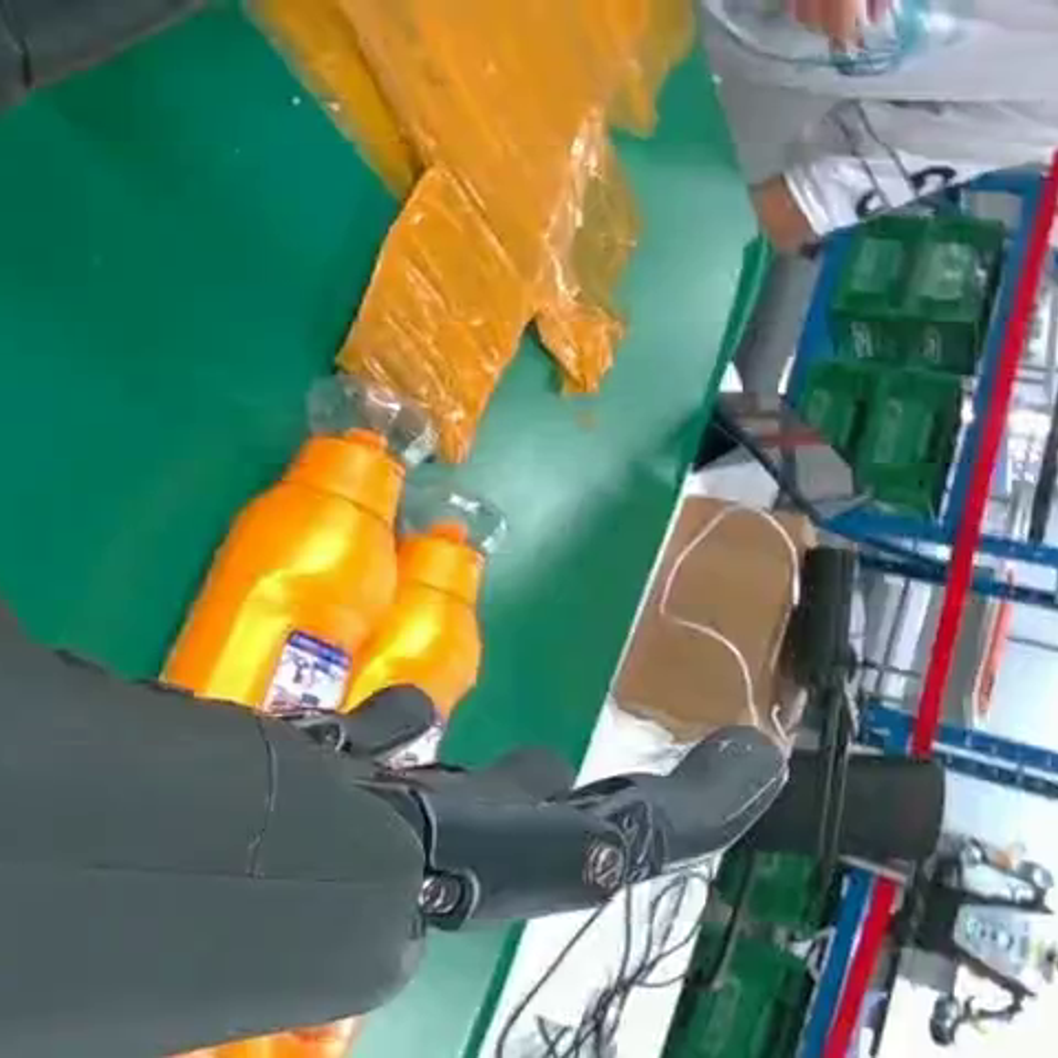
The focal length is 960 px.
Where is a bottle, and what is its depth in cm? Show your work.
Position in the image: (287, 607)
Edge pixels: (239, 516), (395, 593)
Size in the image = sqrt((395 - 239)^2 + (593 - 516)^2) = 174 px
Physical size ≈ 7.7 cm
Depth = focal length * physical size / size in the image = 960 * 7.7 / 174 = 42.5 cm
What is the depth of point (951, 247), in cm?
303.0
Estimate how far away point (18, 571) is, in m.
0.36
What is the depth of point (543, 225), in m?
0.59
